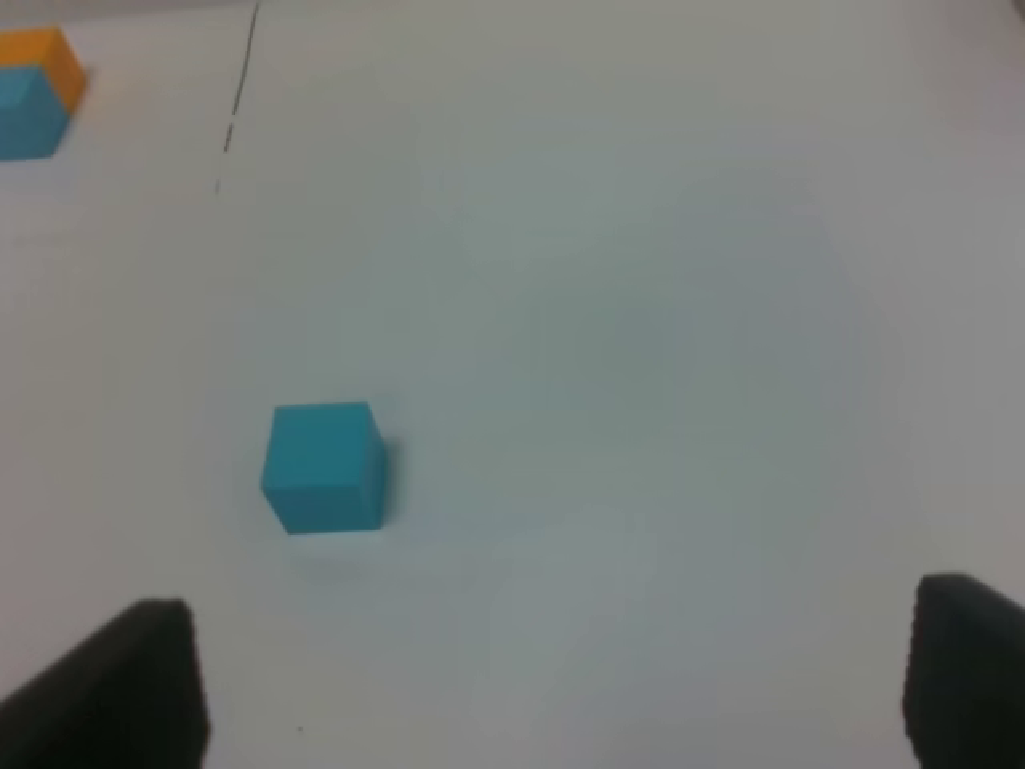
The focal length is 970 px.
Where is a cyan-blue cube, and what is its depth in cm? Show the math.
Location: (325, 467)
Endpoints: (321, 403), (326, 533)
Size in pixels = √((326 − 321)² + (533 − 403)²) = 130 px
True size ≈ 5.5 cm
Distance = focal length × true size ÷ size in pixels = 970 × 5.5 ÷ 130 = 41.0 cm
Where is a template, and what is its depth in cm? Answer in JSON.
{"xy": [32, 92], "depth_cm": 58.9}
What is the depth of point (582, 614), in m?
0.386
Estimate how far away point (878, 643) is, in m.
0.369
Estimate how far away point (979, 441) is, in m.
0.423
